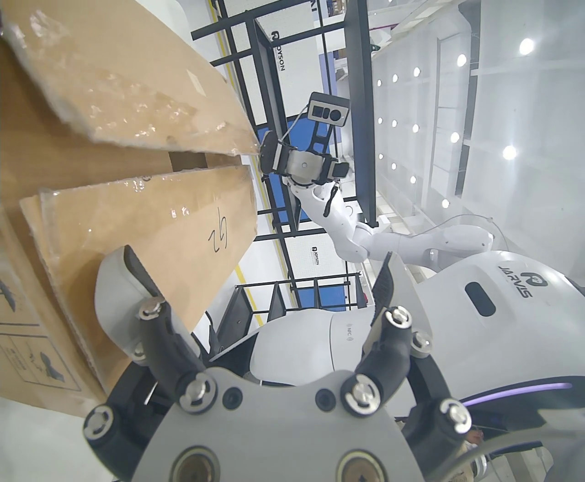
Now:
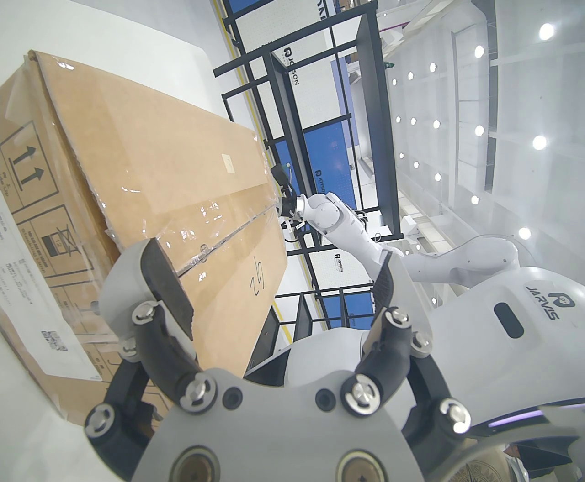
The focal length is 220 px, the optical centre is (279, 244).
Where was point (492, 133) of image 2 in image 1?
[467, 140]
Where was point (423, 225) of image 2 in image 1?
[396, 225]
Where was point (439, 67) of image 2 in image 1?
[422, 72]
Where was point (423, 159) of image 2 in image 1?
[401, 162]
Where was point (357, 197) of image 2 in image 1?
hidden
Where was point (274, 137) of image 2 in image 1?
[256, 122]
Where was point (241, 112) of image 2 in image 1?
hidden
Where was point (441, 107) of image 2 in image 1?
[421, 112]
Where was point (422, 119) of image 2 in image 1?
[403, 122]
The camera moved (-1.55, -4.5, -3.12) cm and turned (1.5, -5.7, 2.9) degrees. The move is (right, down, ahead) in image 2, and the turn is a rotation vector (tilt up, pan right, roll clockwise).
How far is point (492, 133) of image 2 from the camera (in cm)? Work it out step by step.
In image 1: (467, 140)
Lens distortion: too large to triangulate
Depth ≈ 360.0 cm
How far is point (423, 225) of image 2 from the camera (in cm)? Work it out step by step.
In image 1: (396, 225)
Lens distortion: small
Without the rotation = (396, 225) rotated by (-1.5, 5.7, -2.9) degrees = (424, 223)
Shift in y = 223 - 225 = -2 px, too small to triangulate
Depth ≈ 479.8 cm
